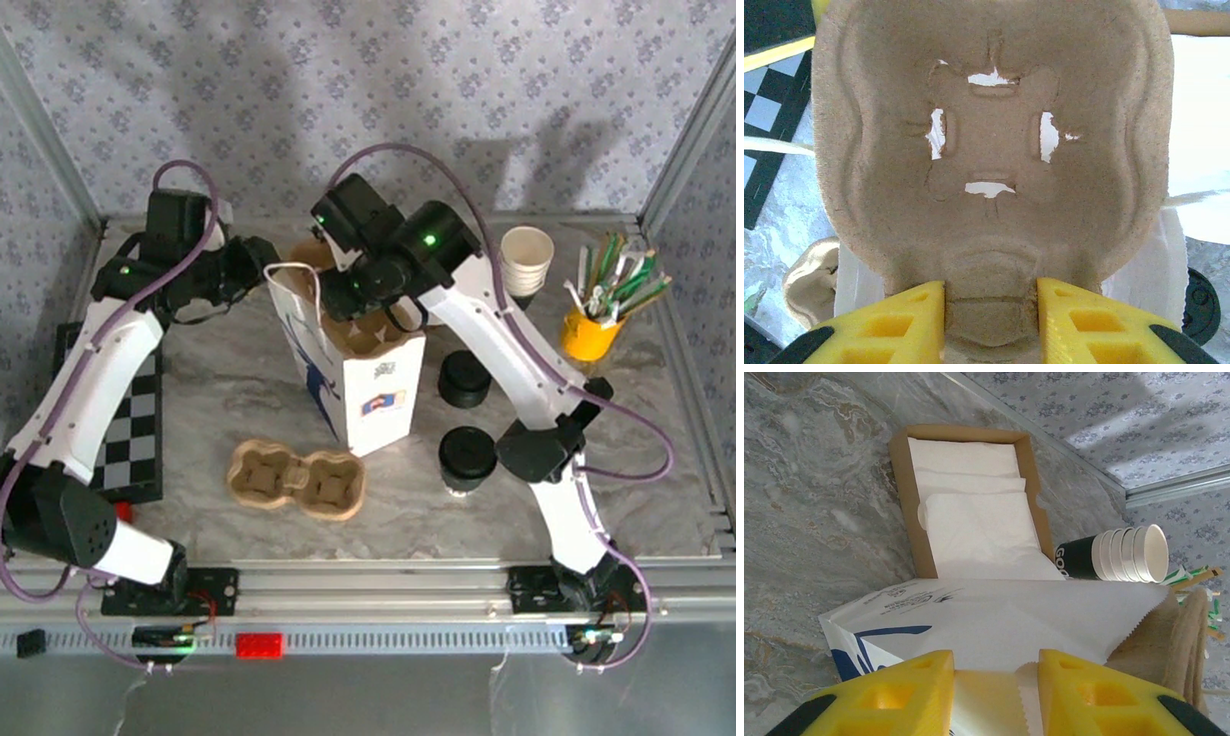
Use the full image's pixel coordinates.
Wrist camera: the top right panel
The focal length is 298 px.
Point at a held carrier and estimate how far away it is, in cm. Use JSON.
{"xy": [994, 151], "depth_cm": 10.7}
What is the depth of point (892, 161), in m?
0.095
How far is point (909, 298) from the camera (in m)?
0.078
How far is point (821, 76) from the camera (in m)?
0.077
